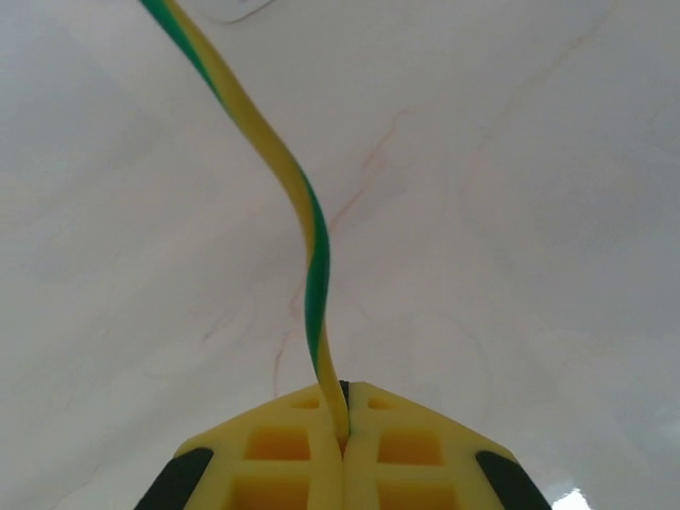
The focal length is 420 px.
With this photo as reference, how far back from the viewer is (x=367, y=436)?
0.226ft

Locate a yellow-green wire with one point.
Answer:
[310, 267]

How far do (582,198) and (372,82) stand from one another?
0.370 feet

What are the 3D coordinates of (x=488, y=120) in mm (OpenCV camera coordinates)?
(72, -64, 198)

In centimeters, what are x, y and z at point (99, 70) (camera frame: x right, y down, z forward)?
(-13.0, -10.1, 22.6)

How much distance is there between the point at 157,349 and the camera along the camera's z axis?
192 mm

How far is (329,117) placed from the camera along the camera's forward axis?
0.206m

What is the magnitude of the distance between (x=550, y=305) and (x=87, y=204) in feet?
0.741

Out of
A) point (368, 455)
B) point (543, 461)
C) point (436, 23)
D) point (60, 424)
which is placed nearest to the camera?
point (368, 455)

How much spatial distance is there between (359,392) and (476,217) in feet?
0.419

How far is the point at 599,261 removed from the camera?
180 millimetres

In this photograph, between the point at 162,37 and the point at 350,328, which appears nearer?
the point at 350,328

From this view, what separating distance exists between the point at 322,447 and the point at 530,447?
139 mm

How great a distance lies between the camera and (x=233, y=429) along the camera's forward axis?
70 mm

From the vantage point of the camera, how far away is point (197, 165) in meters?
0.208

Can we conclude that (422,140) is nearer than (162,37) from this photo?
Yes

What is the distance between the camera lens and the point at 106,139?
217 millimetres

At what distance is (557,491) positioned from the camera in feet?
0.538
